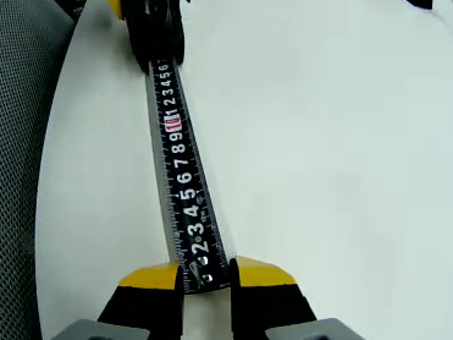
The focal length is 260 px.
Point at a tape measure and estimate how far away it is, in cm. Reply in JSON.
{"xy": [188, 215], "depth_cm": 13.2}
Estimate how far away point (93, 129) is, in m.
0.184
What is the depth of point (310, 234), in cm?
13.0
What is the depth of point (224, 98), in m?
0.191
